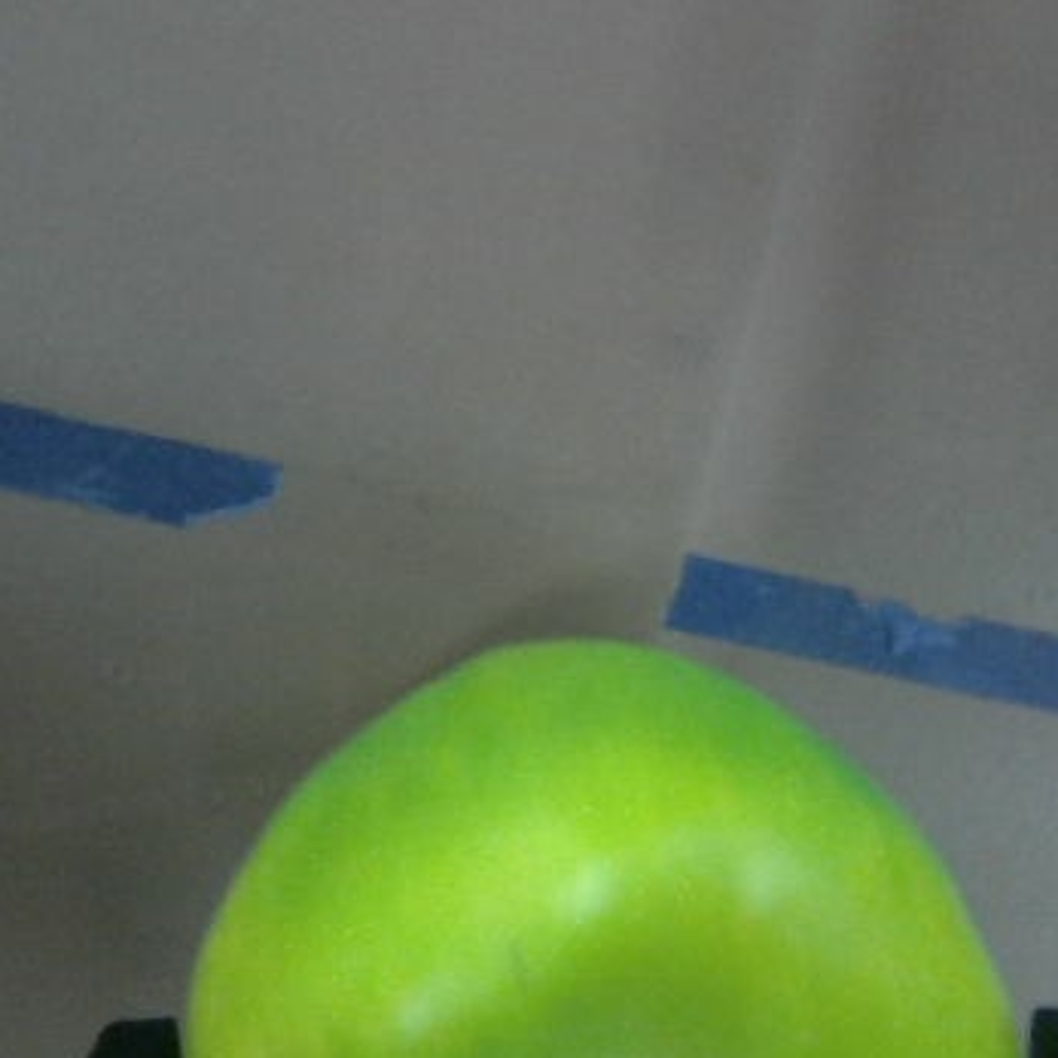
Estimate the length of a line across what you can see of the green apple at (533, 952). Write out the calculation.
Real size ≈ 8.2 cm
Edges: (202, 952), (983, 952)
Apparent size = 983 - 202 = 781 px
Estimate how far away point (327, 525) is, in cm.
16.9
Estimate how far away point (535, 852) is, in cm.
13.4
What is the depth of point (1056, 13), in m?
0.17
